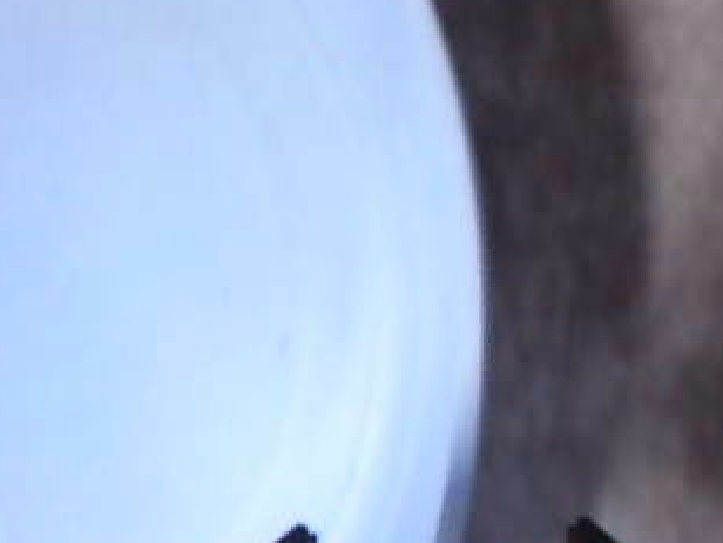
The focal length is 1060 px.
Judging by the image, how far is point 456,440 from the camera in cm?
14.4

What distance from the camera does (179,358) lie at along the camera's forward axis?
0.178 metres

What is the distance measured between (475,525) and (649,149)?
0.058m

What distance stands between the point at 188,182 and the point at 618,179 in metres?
0.073

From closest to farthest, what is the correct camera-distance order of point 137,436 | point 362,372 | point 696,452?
1. point 696,452
2. point 362,372
3. point 137,436

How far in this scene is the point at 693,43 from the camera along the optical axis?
5.12 inches

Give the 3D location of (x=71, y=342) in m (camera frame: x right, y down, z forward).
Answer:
(-0.051, 0.013, 0.192)

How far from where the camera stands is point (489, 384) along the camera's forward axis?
0.148m

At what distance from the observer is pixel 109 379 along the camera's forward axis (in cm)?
18.7

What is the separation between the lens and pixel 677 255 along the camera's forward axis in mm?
132

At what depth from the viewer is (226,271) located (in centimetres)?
17.2

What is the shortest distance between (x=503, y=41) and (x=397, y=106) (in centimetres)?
1.8

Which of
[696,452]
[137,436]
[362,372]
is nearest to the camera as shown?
[696,452]

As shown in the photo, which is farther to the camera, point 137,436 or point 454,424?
point 137,436

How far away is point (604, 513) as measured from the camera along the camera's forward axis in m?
0.139

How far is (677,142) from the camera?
0.432ft

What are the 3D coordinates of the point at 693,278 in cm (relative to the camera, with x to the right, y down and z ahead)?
(4.2, 0.1, 13.1)

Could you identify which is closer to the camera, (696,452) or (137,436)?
(696,452)

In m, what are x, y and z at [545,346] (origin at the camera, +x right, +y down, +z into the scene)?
(0.025, 0.010, 0.143)

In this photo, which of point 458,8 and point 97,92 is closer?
point 458,8

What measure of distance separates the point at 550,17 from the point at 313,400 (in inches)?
2.61

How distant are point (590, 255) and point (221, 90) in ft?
0.219

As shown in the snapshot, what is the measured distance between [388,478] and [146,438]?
0.161ft
